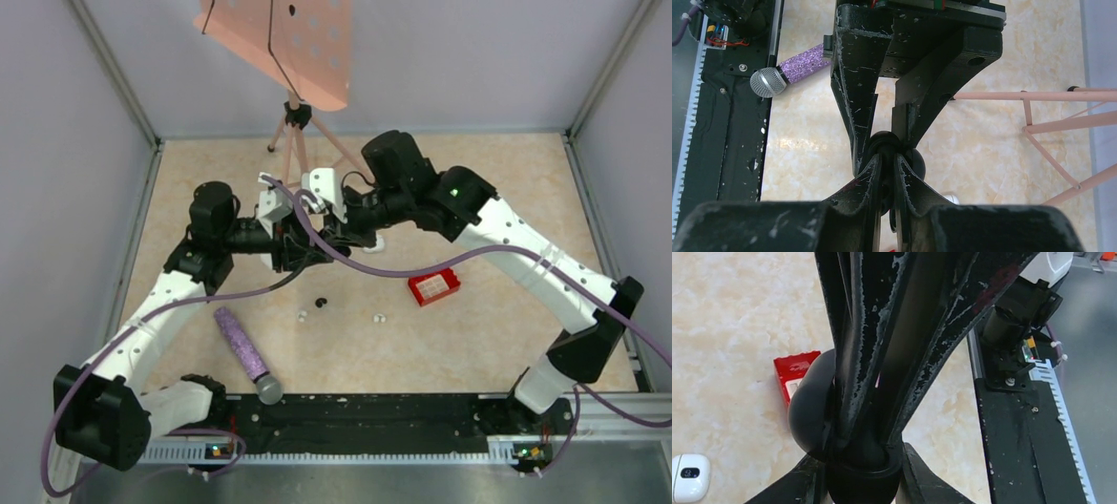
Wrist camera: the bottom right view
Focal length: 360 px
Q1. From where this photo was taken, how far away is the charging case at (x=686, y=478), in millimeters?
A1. around 354 millimetres

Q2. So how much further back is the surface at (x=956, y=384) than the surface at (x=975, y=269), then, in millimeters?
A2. around 460 millimetres

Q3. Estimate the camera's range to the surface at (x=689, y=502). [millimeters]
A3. around 360 millimetres

